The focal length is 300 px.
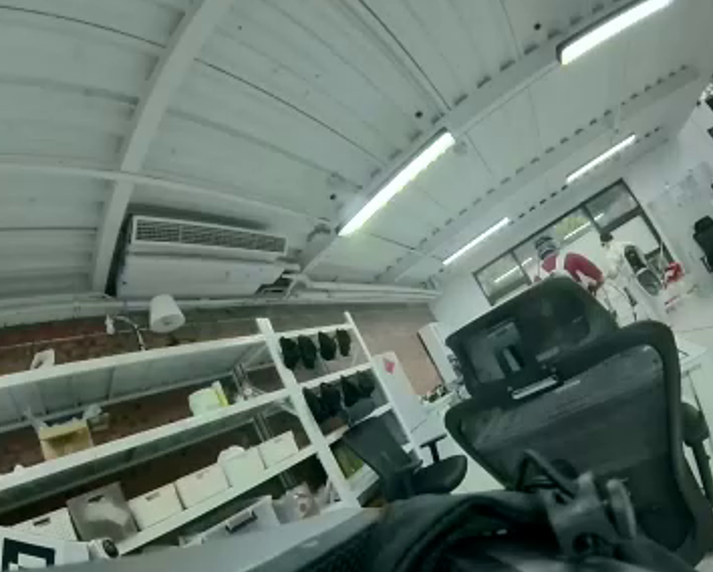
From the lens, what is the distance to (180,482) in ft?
4.061

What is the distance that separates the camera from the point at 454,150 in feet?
10.058

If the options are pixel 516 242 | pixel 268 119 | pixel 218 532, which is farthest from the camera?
pixel 516 242

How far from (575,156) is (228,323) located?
5169mm

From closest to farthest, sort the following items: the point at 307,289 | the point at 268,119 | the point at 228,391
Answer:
1. the point at 268,119
2. the point at 228,391
3. the point at 307,289

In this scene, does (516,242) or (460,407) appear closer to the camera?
(460,407)

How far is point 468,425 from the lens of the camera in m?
0.630

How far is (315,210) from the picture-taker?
303.7 centimetres

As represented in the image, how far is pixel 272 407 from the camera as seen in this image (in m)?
2.233

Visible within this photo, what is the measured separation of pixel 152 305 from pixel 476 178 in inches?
146.41

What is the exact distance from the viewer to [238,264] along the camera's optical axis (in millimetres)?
2599

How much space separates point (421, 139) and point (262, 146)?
138.3cm

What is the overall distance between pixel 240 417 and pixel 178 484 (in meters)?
0.752

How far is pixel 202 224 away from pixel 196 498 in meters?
1.785

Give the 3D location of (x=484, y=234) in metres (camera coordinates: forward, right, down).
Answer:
(4.670, 2.004, -0.875)

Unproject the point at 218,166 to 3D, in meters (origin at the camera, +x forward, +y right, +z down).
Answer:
(2.079, -0.955, -0.854)

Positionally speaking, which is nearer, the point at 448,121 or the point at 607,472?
the point at 607,472

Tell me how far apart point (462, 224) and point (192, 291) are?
369.5cm

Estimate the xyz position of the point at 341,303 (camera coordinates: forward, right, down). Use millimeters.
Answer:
(4367, -218, 238)

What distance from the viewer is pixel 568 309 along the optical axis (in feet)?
1.631

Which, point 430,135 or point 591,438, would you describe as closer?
point 591,438

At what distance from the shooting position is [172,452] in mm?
1759

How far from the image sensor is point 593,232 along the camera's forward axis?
190.50 inches
